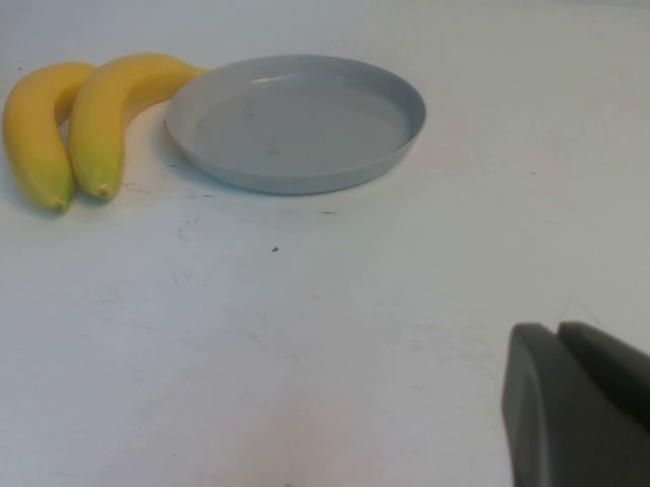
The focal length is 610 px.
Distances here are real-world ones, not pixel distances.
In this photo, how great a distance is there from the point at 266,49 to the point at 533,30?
0.889 ft

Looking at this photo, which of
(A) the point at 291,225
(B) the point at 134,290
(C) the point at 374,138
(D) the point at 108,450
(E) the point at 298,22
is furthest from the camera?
(E) the point at 298,22

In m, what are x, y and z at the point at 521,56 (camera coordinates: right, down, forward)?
(0.185, -0.187, 0.578)

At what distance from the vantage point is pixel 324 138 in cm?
45.0

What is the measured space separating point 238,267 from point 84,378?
0.331ft

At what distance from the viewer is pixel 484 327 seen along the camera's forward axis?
0.317 meters

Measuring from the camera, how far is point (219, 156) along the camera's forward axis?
43.0 centimetres

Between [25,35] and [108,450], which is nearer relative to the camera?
[108,450]

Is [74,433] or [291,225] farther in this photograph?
[291,225]

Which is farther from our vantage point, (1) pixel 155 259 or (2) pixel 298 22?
(2) pixel 298 22

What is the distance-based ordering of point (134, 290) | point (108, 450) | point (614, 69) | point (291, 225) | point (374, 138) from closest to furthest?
point (108, 450) < point (134, 290) < point (291, 225) < point (374, 138) < point (614, 69)

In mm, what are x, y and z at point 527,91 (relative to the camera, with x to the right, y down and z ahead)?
(172, -139, 523)

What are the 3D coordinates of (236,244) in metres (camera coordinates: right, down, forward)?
(-0.052, -0.008, 0.367)

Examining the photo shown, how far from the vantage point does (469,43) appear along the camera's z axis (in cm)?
60.3

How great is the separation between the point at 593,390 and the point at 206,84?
439 millimetres

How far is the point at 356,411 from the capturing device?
0.277 metres

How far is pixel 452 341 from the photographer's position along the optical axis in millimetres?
309

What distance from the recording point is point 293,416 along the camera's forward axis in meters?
0.275

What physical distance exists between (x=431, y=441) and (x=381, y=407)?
0.087 feet

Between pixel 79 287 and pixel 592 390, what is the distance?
0.300 m

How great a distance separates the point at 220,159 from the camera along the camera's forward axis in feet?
1.404

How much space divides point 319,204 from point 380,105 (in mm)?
132

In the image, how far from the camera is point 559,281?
0.343 meters
